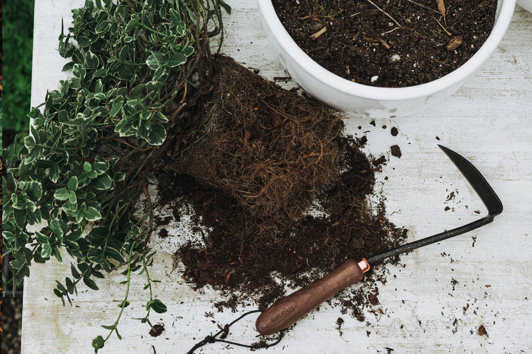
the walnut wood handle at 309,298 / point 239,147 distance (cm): 16
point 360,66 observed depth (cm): 50
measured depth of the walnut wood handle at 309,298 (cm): 55
